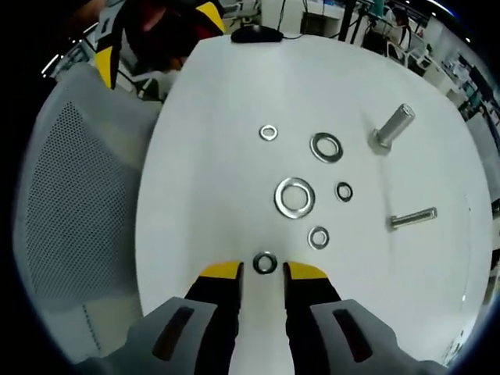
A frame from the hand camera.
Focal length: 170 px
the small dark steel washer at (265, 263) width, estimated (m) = 0.019
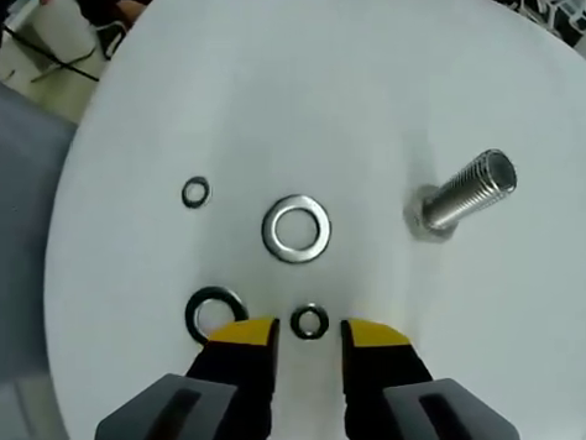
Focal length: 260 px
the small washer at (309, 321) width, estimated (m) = 0.019
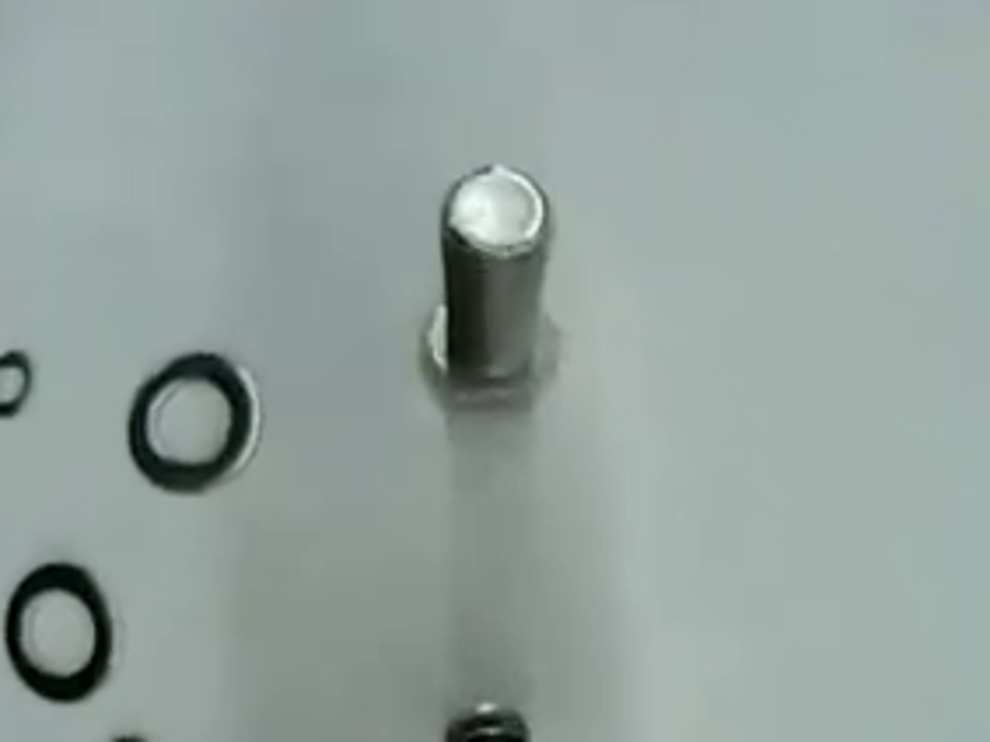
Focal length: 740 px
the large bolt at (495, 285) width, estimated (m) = 0.018
